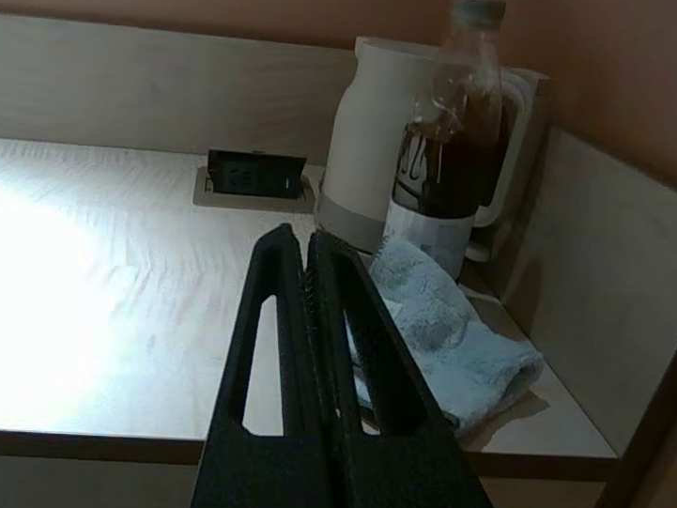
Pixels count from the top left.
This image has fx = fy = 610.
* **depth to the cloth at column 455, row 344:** 42.1 cm
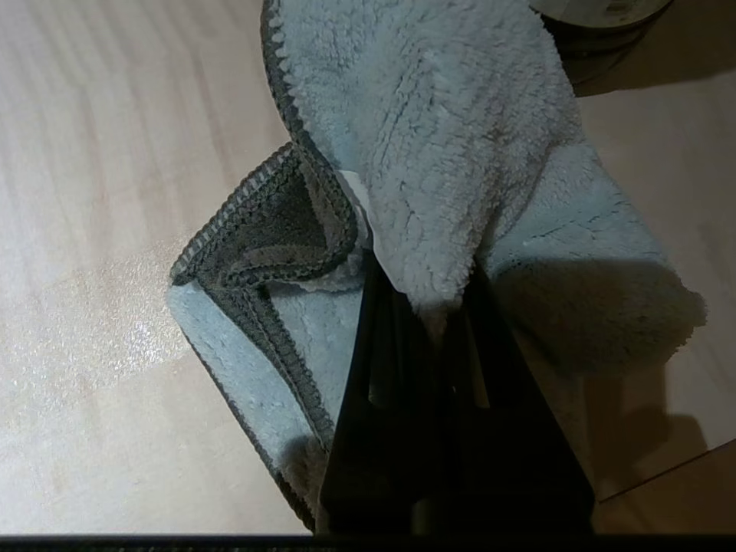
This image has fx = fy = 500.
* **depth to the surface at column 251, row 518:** 16.3 cm
